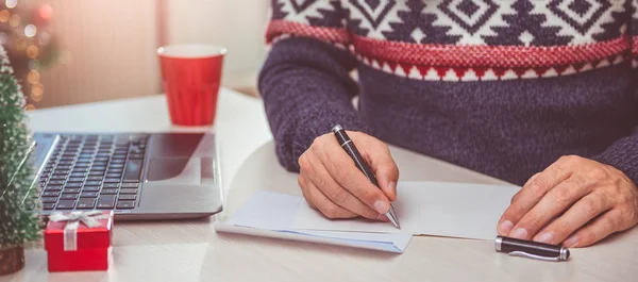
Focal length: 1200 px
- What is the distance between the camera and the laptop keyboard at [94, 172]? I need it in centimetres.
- Around 140.7 cm
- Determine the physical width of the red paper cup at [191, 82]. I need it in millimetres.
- Around 87 mm
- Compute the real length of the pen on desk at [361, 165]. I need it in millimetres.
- Around 135 mm
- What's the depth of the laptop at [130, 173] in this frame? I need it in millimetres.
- Around 1418 mm
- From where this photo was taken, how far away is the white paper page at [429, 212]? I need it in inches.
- Around 52.6 in
